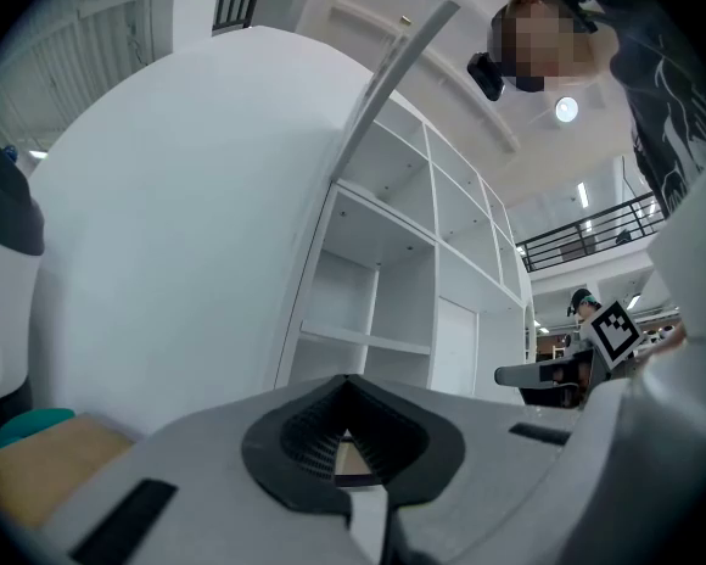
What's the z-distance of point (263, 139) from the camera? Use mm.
551 millimetres
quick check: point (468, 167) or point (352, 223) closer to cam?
point (352, 223)
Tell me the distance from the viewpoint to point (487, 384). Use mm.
729 millimetres
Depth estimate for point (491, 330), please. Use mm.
813 millimetres
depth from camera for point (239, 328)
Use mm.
402 millimetres
